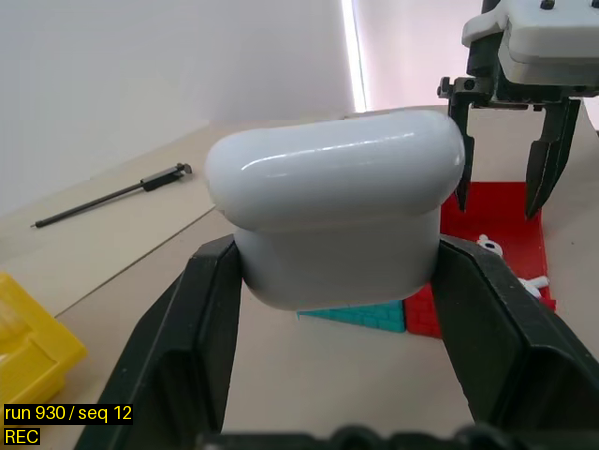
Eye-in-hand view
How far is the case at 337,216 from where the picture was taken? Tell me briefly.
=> Looks like 73 mm.
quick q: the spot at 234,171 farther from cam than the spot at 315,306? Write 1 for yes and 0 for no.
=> 0
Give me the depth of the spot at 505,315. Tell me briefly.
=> Estimated at 63 mm.
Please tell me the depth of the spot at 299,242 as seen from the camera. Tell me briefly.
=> It's 84 mm away.
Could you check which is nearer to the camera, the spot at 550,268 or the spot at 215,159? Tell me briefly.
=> The spot at 215,159.
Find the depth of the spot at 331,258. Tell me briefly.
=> Roughly 86 mm.
